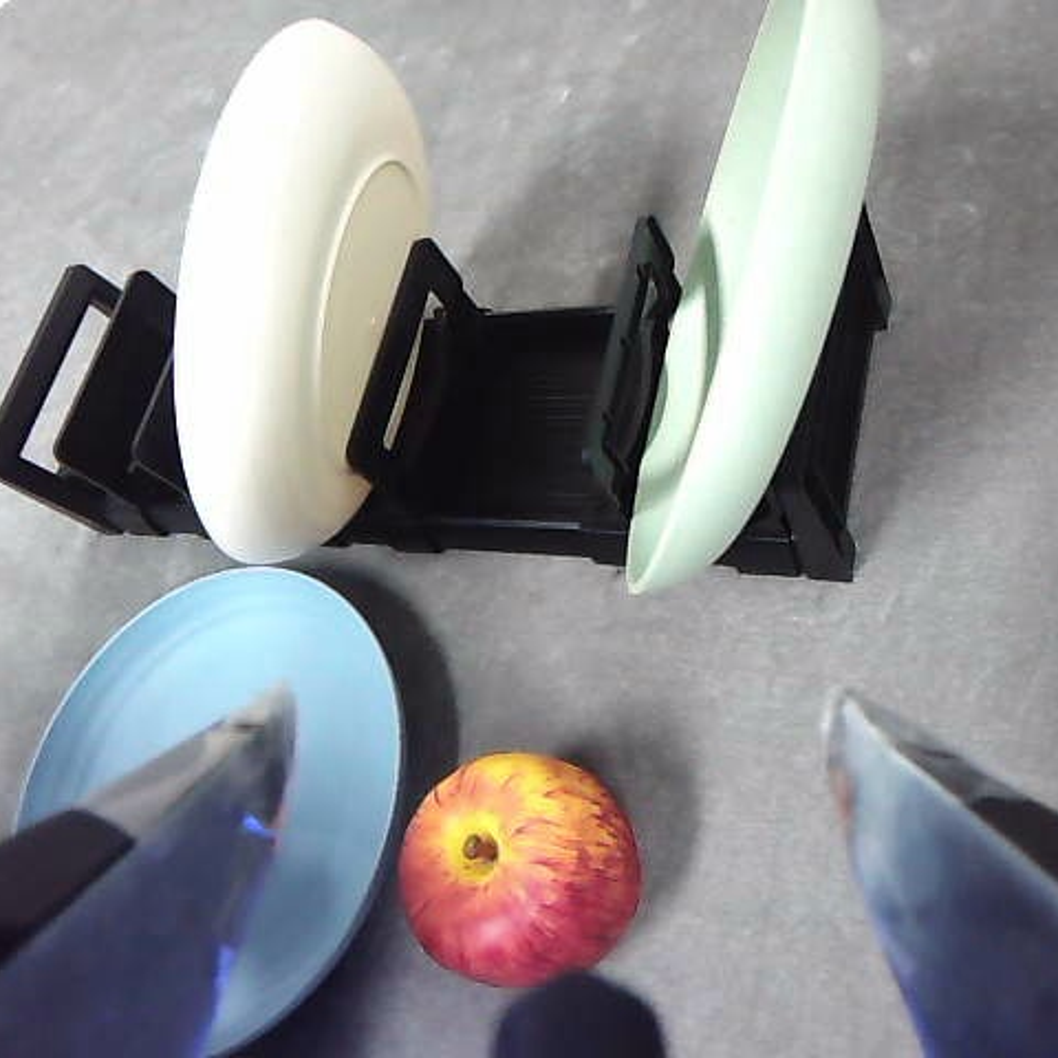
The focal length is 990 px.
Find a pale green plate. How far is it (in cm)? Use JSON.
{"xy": [765, 265], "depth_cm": 21.4}
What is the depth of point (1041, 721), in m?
0.308
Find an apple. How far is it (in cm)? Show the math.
Pixel: (519, 867)
Opposite edges: (404, 905), (630, 830)
Size in pixels = sqrt((630 - 404)**2 + (905 - 830)**2) = 238 px
Actual size ~ 7.3 cm
Distance from the camera = focal length * actual size / size in pixels = 990 * 7.3 / 238 = 30.4 cm
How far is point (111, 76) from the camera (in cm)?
74.6
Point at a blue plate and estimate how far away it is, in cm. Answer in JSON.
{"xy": [331, 739], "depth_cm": 41.1}
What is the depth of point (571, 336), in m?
0.442
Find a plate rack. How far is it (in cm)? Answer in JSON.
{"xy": [503, 419], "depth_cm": 44.7}
